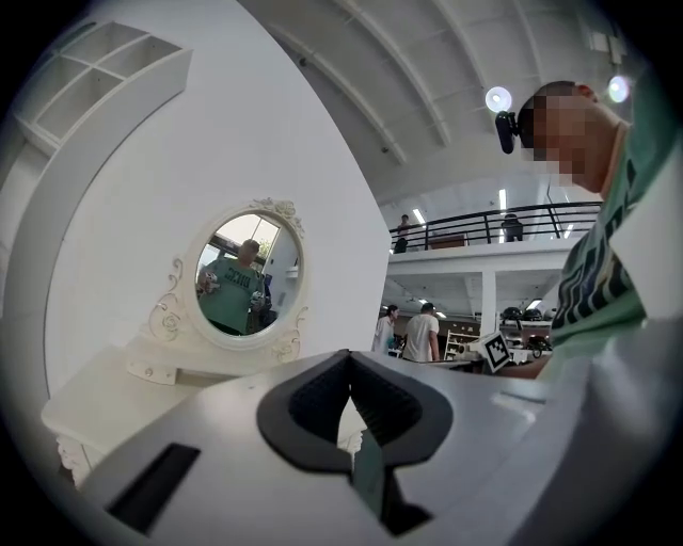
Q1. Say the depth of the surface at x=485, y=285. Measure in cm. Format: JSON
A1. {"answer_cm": 220.1}

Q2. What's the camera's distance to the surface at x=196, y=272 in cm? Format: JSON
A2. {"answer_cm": 49.6}

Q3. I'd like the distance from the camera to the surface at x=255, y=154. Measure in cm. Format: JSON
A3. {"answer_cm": 64.4}

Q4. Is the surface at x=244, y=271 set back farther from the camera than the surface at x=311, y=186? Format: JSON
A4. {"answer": false}

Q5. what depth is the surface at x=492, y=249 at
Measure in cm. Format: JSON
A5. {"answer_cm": 225.4}

